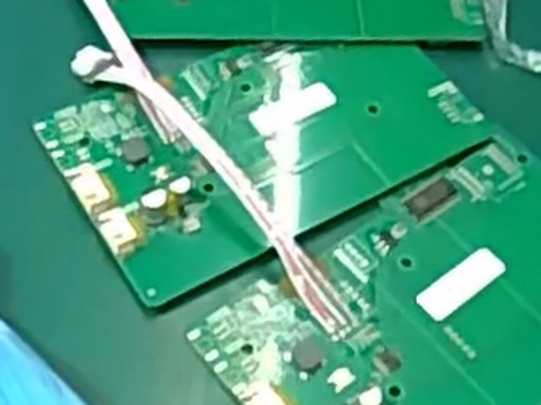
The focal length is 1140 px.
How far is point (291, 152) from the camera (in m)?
0.370
